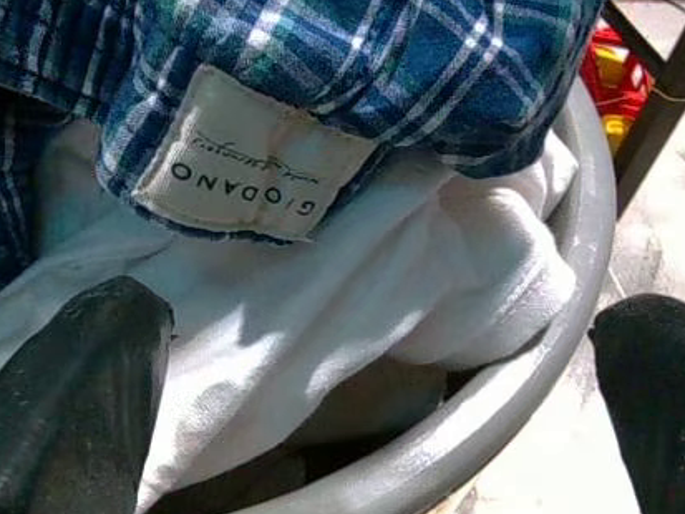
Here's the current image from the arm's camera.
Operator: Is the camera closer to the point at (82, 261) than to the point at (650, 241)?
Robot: Yes
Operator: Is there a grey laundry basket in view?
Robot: Yes
